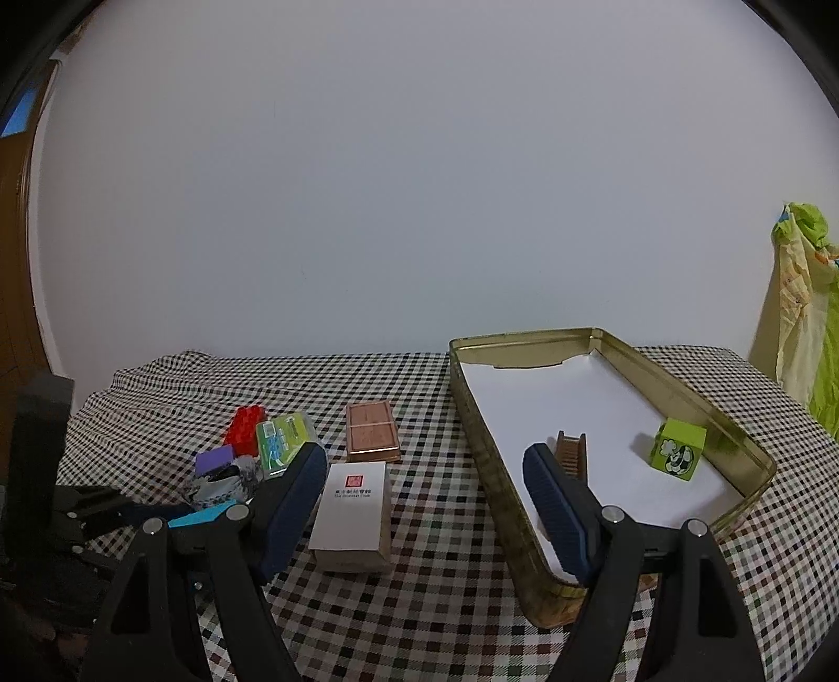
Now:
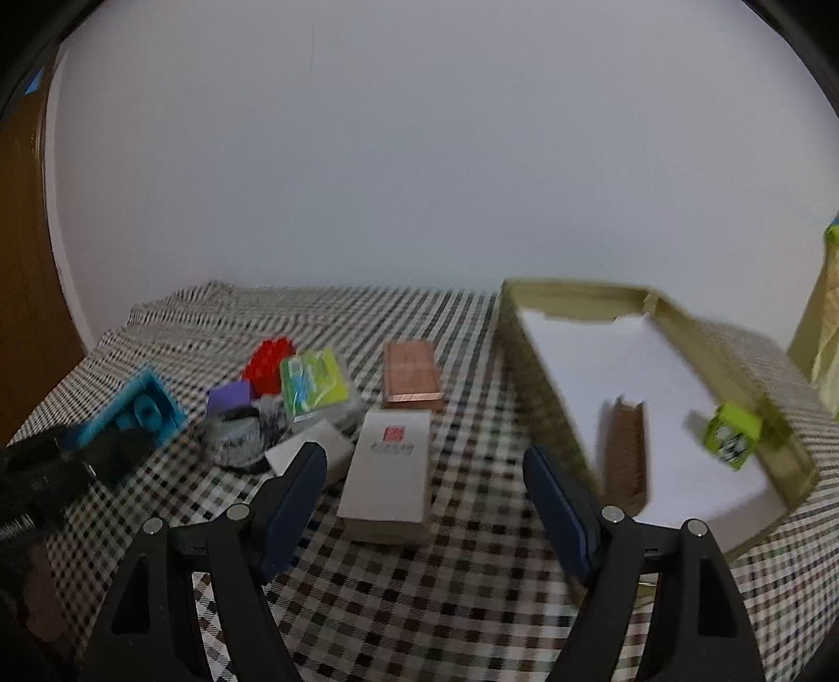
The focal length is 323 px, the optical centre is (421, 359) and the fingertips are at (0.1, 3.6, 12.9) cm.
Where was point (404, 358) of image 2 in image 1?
[364, 417]
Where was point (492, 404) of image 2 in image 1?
[444, 452]
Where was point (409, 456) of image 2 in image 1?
[367, 498]
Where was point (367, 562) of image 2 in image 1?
[339, 589]
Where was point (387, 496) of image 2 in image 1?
[349, 531]
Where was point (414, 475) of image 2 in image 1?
[372, 514]
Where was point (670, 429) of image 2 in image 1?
[616, 453]
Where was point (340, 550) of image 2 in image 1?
[315, 580]
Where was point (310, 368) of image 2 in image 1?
[282, 430]
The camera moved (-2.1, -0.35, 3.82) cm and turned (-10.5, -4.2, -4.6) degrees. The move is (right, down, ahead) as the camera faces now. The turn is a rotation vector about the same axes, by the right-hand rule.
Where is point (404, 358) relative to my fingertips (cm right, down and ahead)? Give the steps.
In image 1: (364, 417)
Lens distortion: too large to triangulate
Estimated depth ≈ 29.0 cm
Right of the camera = (x - centre x) * depth / focal length = (404 - 421) * 29.0 / 323 = -1.5 cm
Down from the camera = (y - centre y) * depth / focal length = (358 - 359) * 29.0 / 323 = -0.1 cm
Offset = (right, down, depth) - fingertips = (-1.5, -0.1, 29.0) - (0.1, 3.6, 12.9) = (-1.6, -3.7, 16.1) cm
Between the fingers? no
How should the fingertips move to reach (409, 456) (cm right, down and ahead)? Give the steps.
In image 1: (367, 498)
Lens distortion: too large to triangulate
Estimated depth ≈ 18.4 cm
Right of the camera = (x - centre x) * depth / focal length = (409 - 421) * 18.4 / 323 = -0.7 cm
Down from the camera = (y - centre y) * depth / focal length = (456 - 359) * 18.4 / 323 = 5.5 cm
Offset = (right, down, depth) - fingertips = (-0.7, 5.5, 18.4) - (0.1, 3.6, 12.9) = (-0.8, 1.9, 5.5) cm
Between the fingers? no
